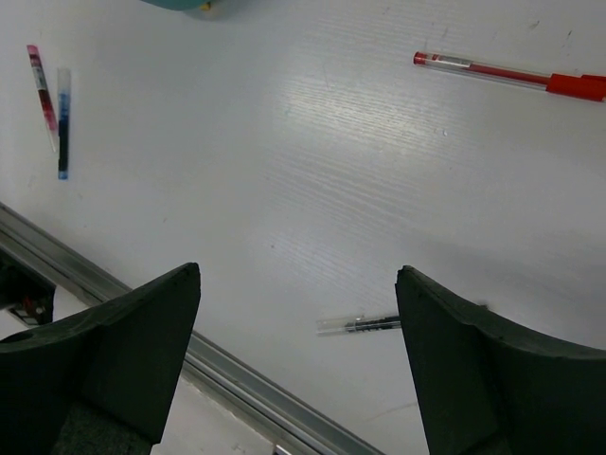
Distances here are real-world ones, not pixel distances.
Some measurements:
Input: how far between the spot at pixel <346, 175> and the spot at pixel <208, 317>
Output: 8.8 inches.
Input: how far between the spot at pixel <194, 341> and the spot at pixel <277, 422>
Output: 5.1 inches.
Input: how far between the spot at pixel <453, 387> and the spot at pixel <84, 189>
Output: 20.4 inches.
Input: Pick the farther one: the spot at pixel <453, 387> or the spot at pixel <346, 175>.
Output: The spot at pixel <346, 175>.
